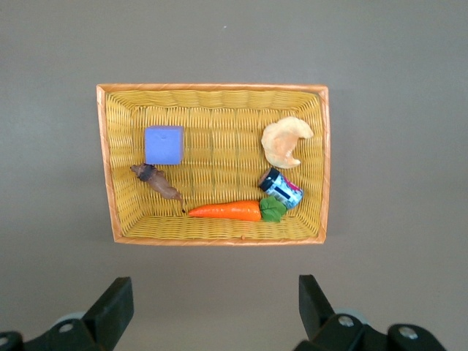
the basket at x=223, y=117 width estimate (inches):
15.3
